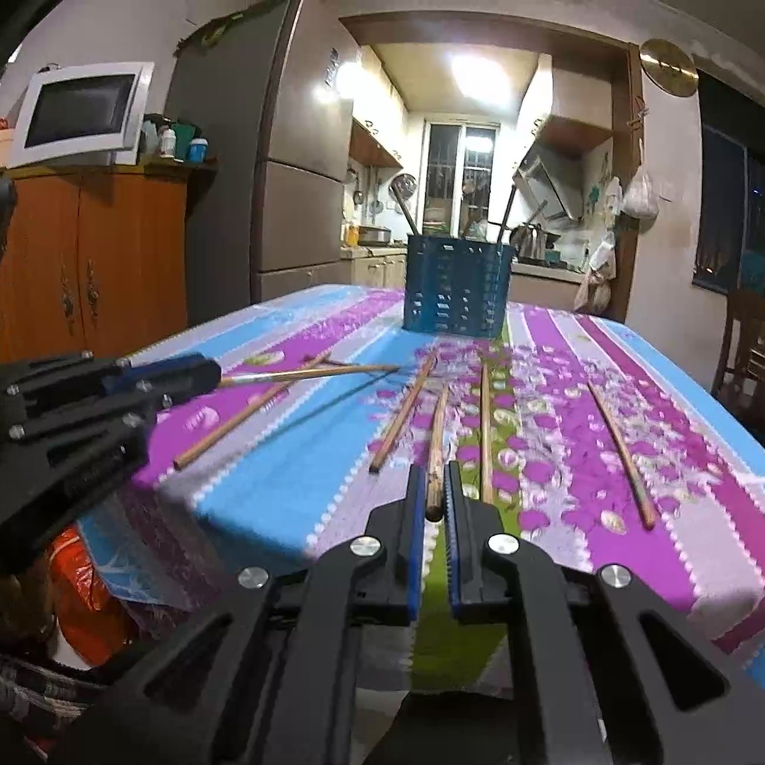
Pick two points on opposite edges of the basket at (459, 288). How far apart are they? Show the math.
True span ≈ 14.5 cm
Edges: (405, 281), (508, 290)
Span in pixels = √((508 - 405)² + (290 - 281)²) = 103 px
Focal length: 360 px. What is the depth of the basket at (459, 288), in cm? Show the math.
Depth = focal length · true span / span in pixels = 360 · 14.5 / 103 = 50.7 cm
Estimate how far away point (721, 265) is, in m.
1.40
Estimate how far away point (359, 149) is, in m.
2.46
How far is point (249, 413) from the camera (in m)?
0.26
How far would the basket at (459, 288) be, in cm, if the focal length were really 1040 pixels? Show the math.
Depth = focal length · true span / span in pixels = 1040 · 14.5 / 103 = 146.4 cm
